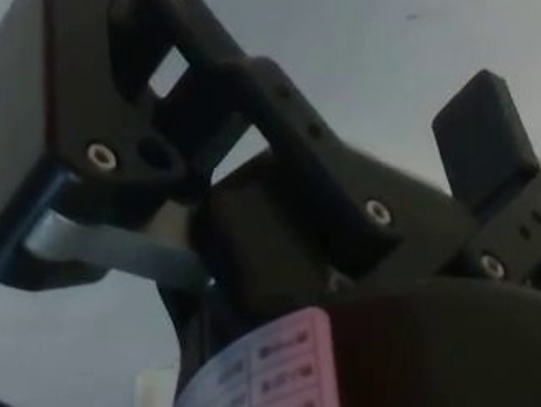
Q1. If you measured from the camera, would the spot at 422,132 or the spot at 87,406 be closer?
A1. The spot at 422,132.

Q2. Estimate depth: the spot at 405,132. (Unit: centimetres)
A2. ~50.0 centimetres.

Q3. What's the z-distance of the spot at 73,399 from the camera? (Unit: centimetres)
A3. ~81.6 centimetres.

Q4. Is the spot at 395,137 set back farther from the camera than the spot at 105,334?
A4. Nope.

